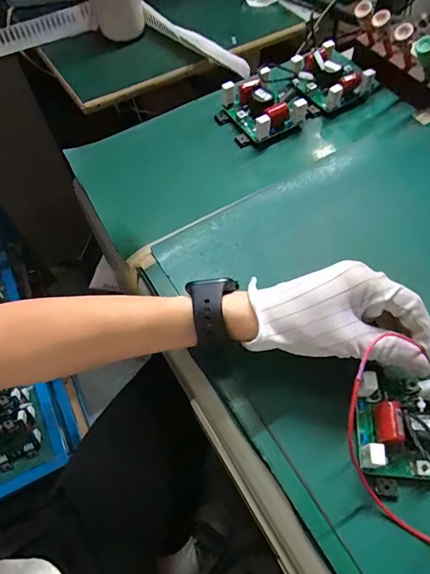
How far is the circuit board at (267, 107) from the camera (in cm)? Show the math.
Edges: (214, 116), (297, 79)
Real size ≈ 11.0 cm
Size in pixels = sqrt((297 - 214)^2 + (116 - 79)^2) = 91 px
Focal length ≈ 400 px
Distance = focal length * real size / size in pixels = 400 * 11.0 / 91 = 48.4 cm
